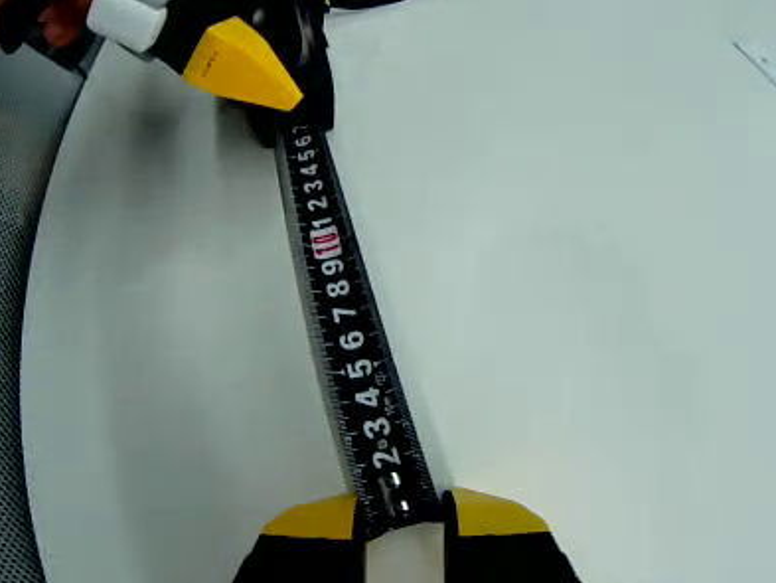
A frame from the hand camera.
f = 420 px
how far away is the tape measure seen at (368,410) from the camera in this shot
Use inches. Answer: 4.9 in
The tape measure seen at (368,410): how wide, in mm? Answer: 25 mm
